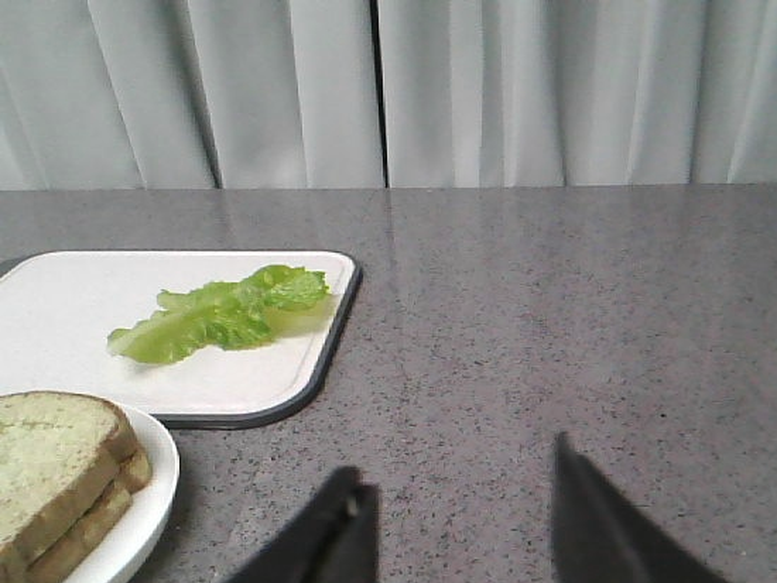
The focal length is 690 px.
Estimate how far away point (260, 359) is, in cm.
48.3
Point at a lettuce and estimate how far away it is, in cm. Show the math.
Pixel: (219, 314)
Edges: (108, 344), (329, 290)
Size in the image = sqrt((329 - 108)^2 + (344 - 290)^2) = 228 px
Real size: about 15.3 cm
Distance from the camera = focal length * real size / size in the image = 690 * 15.3 / 228 = 46.3 cm
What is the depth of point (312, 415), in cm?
43.7
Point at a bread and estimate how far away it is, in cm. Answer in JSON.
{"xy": [50, 451], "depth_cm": 35.2}
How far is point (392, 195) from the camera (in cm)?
77.1
